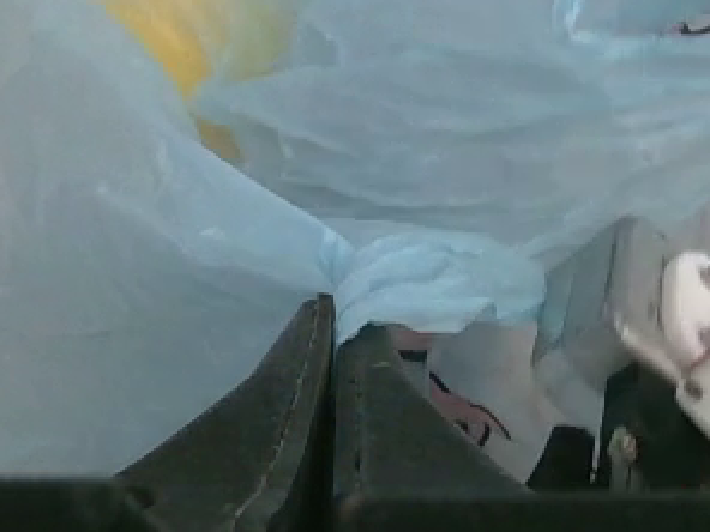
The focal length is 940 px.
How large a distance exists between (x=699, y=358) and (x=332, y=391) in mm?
83

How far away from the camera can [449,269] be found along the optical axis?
6.04 inches

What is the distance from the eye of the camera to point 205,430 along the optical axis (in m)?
0.094

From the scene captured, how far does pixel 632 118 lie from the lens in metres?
0.178

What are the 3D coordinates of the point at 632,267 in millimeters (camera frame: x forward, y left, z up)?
(171, -51, 0)

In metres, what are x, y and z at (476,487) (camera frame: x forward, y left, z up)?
(0.078, -0.010, -0.018)

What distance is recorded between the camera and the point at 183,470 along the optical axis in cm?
8.3

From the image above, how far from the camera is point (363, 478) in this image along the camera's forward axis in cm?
8.1

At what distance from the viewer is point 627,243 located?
0.570 ft

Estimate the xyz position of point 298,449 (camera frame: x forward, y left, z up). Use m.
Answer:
(0.088, 0.005, -0.017)

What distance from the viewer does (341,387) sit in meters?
0.108

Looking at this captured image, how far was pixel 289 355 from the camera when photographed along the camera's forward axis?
0.389 ft

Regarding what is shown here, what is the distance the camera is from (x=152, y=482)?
8.0 cm
